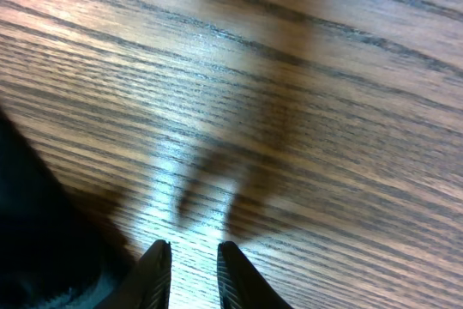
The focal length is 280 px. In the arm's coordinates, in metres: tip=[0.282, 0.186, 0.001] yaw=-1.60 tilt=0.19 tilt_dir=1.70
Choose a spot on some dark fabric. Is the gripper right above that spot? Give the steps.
Dark fabric: pixel (15, 253)
Spot straight below the gripper: (197, 235)
Error right in the picture: about -0.072 m
Error up in the picture: about -0.011 m
Picture right, in the arm's axes = (cos(yaw), sin(yaw)) = (cos(-1.60), sin(-1.60)) = (-0.029, -1.000)
Picture up, in the arm's axes = (-sin(yaw), cos(yaw)) = (1.000, -0.029)
Move = error right * picture right + error up * picture up = -0.072 * (-0.029, -1.000) + (-0.011) * (1.000, -0.029) = (-0.009, 0.072) m
Target = tip + move = (0.282, 0.186) + (-0.009, 0.072) = (0.273, 0.258) m
Distance to move = sqrt((-0.009)^2 + 0.072^2) = 0.073 m
Lined up (within 0.02 m)? 0.073 >= 0.02, so no
